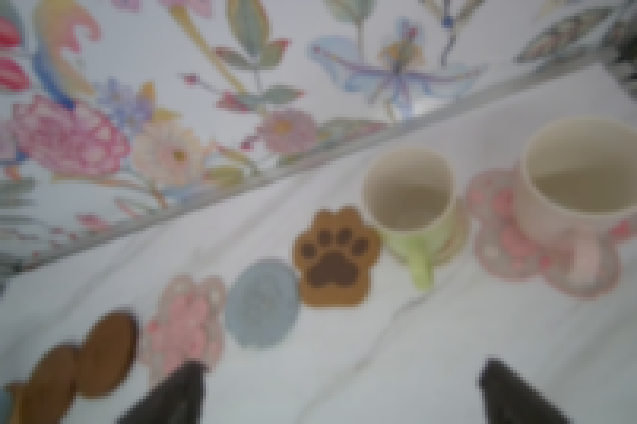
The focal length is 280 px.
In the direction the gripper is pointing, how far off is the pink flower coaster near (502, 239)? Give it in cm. 19.4
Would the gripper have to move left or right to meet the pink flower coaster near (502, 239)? right
